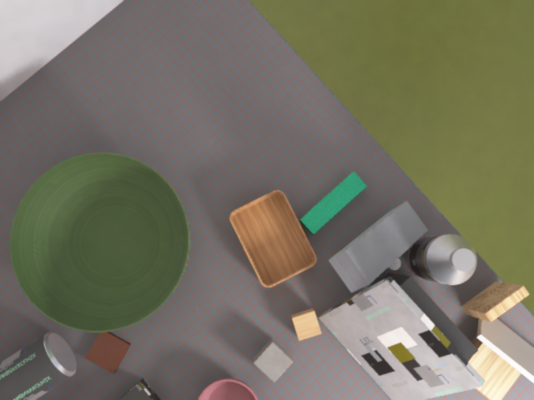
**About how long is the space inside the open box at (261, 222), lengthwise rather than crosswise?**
12.3 centimetres.

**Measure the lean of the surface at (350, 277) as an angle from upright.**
36 deg.

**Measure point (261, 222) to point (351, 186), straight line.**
15.3 centimetres.

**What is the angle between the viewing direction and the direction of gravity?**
5 deg.

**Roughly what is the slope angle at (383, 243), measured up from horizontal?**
36 deg.

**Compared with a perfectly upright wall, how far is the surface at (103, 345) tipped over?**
90 deg.

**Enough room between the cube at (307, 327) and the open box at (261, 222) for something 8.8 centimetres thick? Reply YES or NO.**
NO.

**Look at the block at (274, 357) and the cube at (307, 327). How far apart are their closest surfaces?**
2.7 centimetres.

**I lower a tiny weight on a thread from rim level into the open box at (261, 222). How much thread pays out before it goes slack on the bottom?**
3.7 centimetres.

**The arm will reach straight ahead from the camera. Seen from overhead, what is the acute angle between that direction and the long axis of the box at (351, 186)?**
49 deg.

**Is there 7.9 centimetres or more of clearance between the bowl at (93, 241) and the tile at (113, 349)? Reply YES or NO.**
NO.

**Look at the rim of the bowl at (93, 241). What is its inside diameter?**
25.1 centimetres.

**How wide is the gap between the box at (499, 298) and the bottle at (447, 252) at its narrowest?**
5.4 centimetres.

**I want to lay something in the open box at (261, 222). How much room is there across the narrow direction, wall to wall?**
8.7 centimetres.

